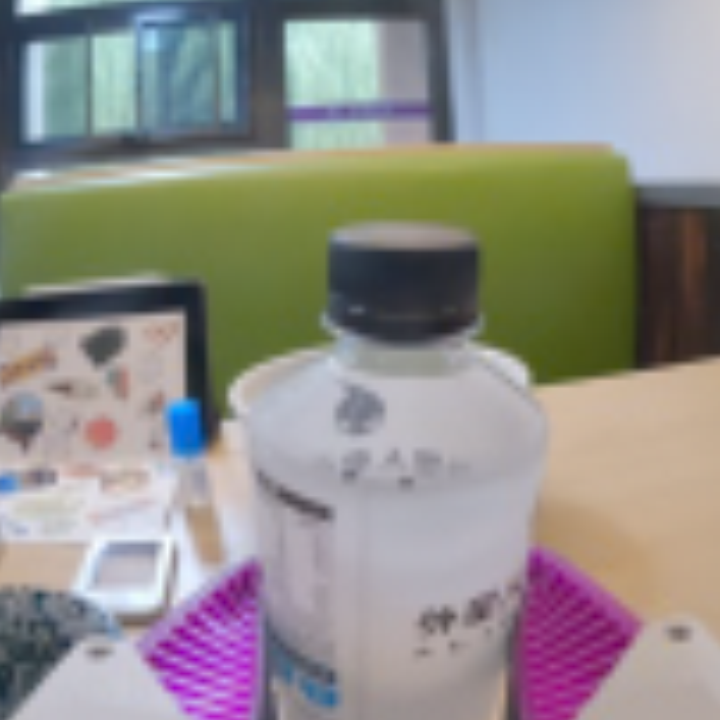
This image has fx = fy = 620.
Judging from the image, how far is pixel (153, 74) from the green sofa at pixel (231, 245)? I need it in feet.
6.8

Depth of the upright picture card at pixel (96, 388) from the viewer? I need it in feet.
1.9

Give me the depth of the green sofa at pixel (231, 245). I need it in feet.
3.7

